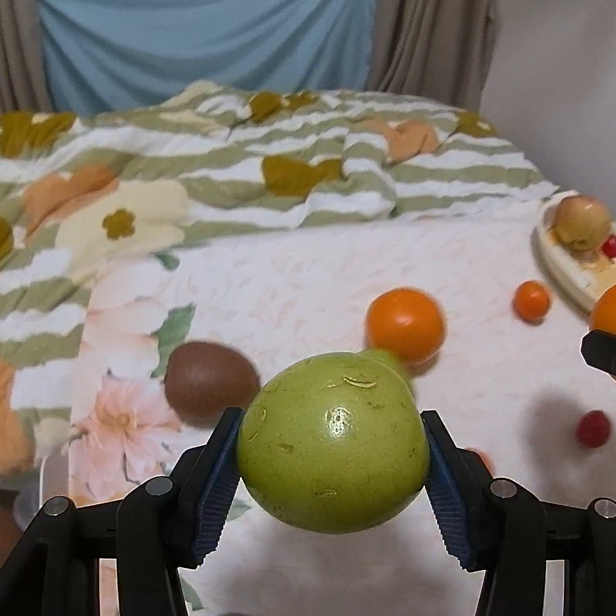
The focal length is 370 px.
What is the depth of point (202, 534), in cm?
6.7
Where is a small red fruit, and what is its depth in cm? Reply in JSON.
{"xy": [592, 432], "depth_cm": 22.2}
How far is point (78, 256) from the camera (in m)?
0.543
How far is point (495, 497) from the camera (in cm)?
7.0
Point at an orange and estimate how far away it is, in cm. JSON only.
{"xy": [403, 321], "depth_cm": 24.1}
